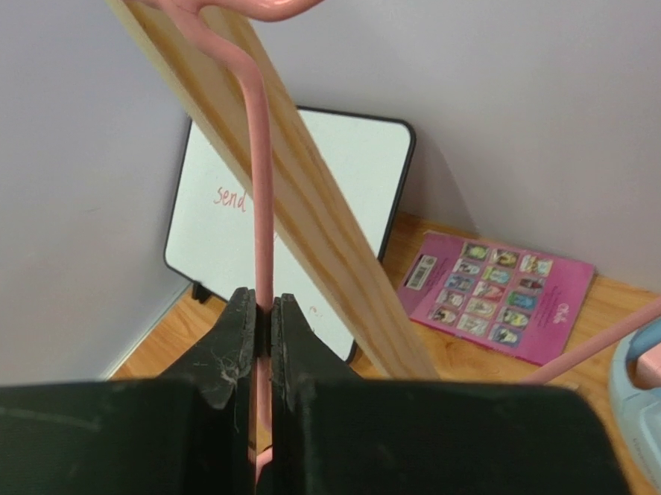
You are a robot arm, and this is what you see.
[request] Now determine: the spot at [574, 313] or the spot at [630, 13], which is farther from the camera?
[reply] the spot at [574, 313]
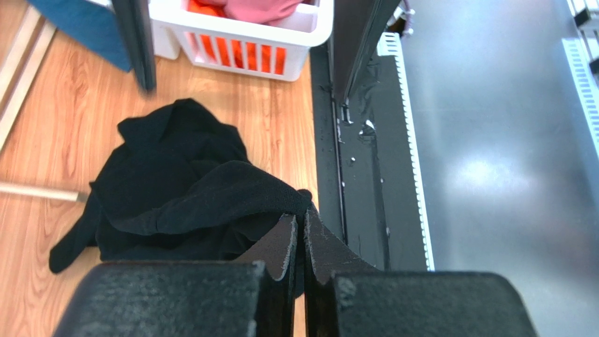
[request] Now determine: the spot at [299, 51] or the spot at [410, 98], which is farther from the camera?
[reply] the spot at [410, 98]
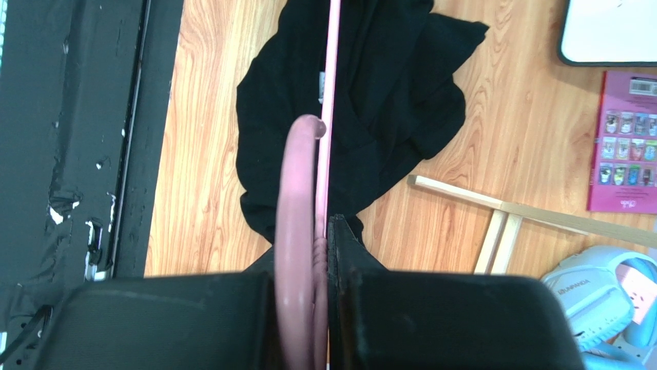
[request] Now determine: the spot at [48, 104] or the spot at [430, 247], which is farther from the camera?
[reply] the spot at [430, 247]
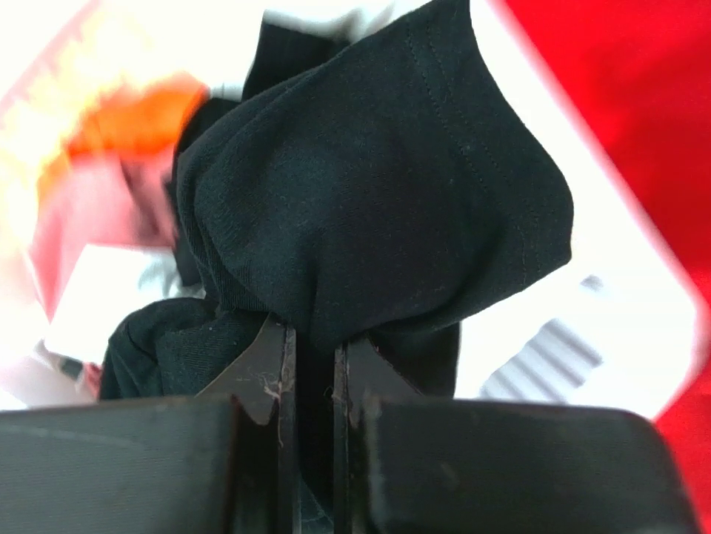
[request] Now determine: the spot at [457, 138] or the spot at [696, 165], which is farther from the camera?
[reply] the spot at [696, 165]
